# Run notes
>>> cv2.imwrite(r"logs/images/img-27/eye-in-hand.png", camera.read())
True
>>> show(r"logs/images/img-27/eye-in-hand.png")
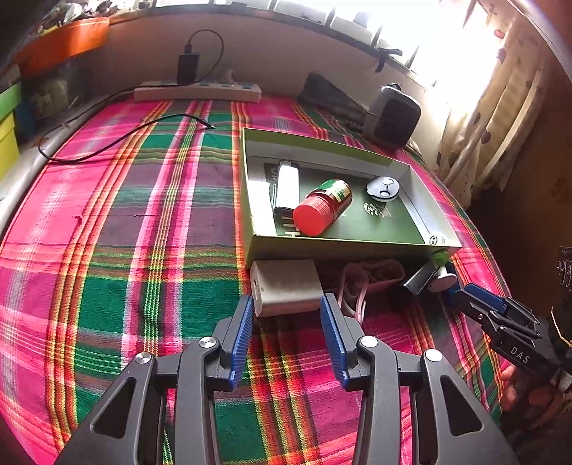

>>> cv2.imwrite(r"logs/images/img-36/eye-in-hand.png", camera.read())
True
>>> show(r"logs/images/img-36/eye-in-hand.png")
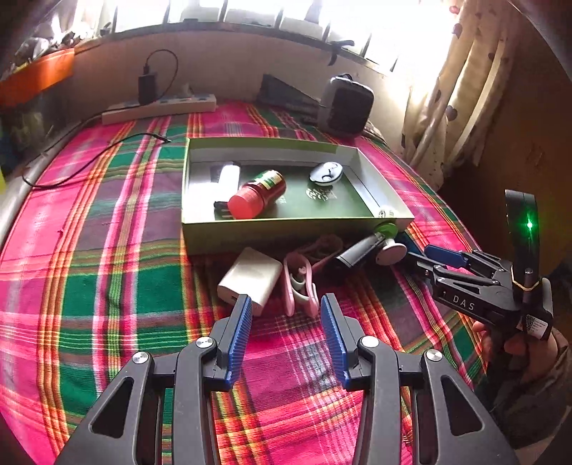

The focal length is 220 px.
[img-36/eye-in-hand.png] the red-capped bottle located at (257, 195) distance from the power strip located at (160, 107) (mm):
356
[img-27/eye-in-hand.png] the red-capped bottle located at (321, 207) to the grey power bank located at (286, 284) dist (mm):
66
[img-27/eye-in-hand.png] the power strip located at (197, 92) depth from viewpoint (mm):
319
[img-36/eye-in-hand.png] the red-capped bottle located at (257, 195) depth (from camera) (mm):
186
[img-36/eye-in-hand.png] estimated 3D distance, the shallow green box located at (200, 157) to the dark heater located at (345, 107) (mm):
324
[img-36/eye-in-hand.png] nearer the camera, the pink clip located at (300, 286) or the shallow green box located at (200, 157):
pink clip
